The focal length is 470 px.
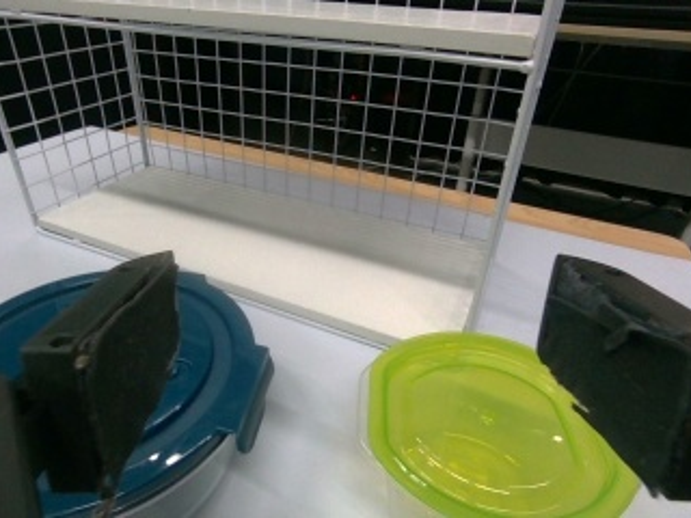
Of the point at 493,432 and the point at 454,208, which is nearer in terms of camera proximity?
the point at 493,432

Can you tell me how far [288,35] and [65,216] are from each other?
0.995 feet

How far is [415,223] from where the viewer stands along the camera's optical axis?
0.472m

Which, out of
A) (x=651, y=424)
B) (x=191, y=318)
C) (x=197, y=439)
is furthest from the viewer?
(x=191, y=318)

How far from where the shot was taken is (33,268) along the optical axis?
1.223 feet

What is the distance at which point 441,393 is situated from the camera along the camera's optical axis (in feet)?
0.715

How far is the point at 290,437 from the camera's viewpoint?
0.259 meters

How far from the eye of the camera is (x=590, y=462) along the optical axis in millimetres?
187

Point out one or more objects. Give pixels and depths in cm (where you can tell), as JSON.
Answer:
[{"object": "yellow-green lid", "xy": [486, 430], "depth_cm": 20.1}, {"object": "white wire rack", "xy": [288, 162]}, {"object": "dark blue clip lid", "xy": [208, 352], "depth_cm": 21.4}]

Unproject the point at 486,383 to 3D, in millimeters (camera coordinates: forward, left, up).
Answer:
(225, -66, -58)

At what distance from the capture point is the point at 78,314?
0.226ft

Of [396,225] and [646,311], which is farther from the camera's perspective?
[396,225]

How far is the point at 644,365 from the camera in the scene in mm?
70

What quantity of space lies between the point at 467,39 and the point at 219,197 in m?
0.322

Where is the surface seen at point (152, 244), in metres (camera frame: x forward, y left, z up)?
(0.393, 0.167, 0.012)

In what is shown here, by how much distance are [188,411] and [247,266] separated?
197 millimetres

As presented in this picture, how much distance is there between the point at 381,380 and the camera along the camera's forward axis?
0.217 metres

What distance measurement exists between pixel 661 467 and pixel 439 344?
0.173 metres
